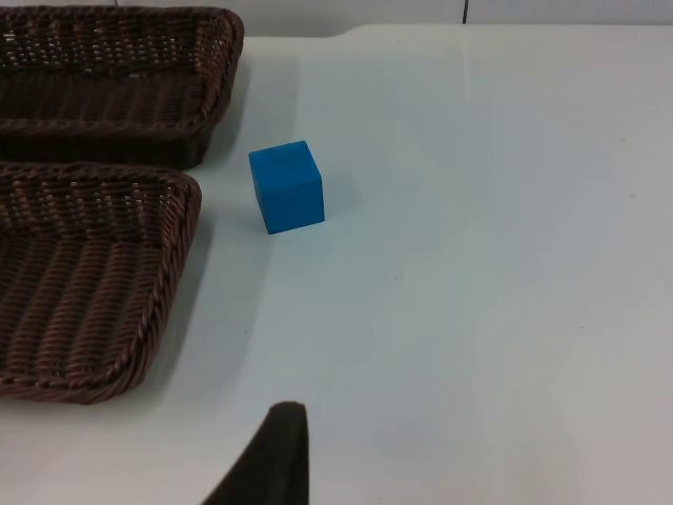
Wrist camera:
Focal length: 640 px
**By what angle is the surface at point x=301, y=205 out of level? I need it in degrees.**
89

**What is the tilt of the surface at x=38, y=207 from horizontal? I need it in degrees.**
72

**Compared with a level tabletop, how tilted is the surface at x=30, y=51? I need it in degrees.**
74

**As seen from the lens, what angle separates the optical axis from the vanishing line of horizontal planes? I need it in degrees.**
49

